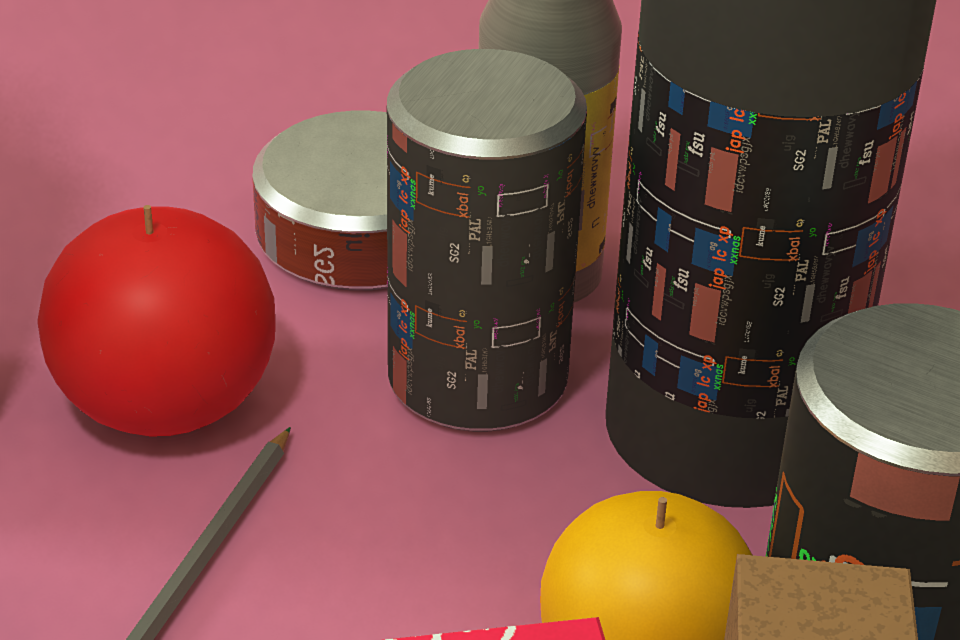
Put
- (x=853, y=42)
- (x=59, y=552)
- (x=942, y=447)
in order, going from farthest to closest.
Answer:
1. (x=59, y=552)
2. (x=853, y=42)
3. (x=942, y=447)

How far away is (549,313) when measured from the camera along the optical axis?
651 mm

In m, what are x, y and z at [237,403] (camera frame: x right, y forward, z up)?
(-0.084, 0.656, -0.029)

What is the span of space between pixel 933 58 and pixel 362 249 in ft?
1.072

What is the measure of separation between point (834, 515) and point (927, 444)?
37 millimetres

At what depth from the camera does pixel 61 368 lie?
63.7cm

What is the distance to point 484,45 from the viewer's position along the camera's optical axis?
26.91 inches

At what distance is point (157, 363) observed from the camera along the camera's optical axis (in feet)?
2.046

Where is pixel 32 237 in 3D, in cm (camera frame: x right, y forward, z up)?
(-17.9, 76.4, 3.3)

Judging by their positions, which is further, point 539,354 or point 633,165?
point 539,354

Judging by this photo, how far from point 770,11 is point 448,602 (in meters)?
0.213

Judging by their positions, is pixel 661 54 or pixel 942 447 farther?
pixel 661 54

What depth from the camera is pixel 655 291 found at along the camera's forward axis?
61.4 centimetres

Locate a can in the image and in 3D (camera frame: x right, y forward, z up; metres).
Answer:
(482, 236), at (0.001, 0.620, 0.027)

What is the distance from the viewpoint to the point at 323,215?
721mm

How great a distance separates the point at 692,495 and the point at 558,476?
0.153 ft

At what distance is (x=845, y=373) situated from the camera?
0.532 meters

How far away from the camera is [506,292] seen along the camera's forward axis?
0.635 meters
